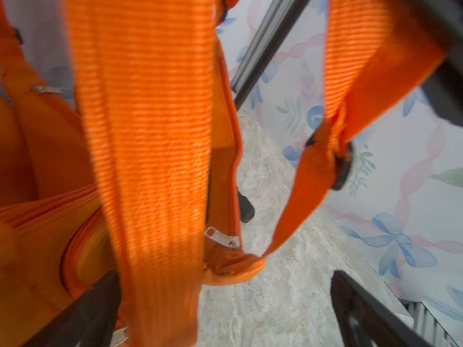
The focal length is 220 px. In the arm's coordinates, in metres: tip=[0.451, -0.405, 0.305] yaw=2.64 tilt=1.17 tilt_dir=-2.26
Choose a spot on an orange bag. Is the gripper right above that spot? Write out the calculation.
Orange bag: pixel (150, 71)
Where the gripper would land: (143, 319)
Gap right in the picture ≈ -0.049 m, ignoring height (the point only appears right of the landing spot because of the viewpoint)
Gap up in the picture ≈ 0.030 m
Picture right, in the arm's axes = (cos(yaw), sin(yaw)) = (cos(2.64), sin(2.64)) = (-0.877, 0.481)
Picture up, in the arm's axes = (-sin(yaw), cos(yaw)) = (-0.481, -0.877)
Move = gap right × picture right + gap up × picture up = -0.049 × (-0.877, 0.481) + 0.030 × (-0.481, -0.877) = (0.029, -0.050) m
Goal = tip + move = (0.451, -0.405) + (0.029, -0.050) = (0.480, -0.455) m
Length of the move = √(0.029² + (-0.050)²) = 0.058 m
Lined up (within 0.02 m)? 0.058 ≥ 0.02, so no
